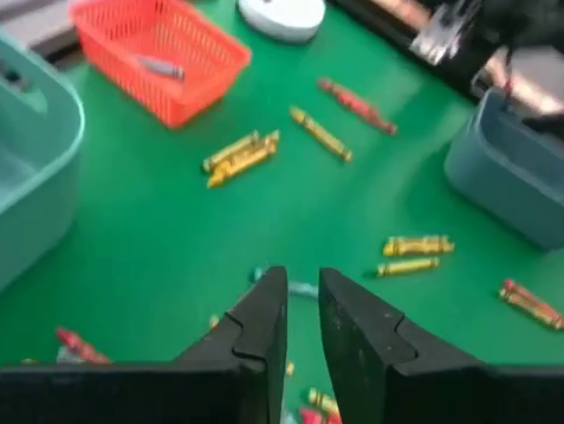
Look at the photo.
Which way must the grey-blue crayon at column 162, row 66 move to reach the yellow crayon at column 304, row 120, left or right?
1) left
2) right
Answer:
2
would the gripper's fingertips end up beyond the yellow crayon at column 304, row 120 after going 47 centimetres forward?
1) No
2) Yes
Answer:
2
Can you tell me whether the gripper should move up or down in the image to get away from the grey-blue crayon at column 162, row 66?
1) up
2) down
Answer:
2
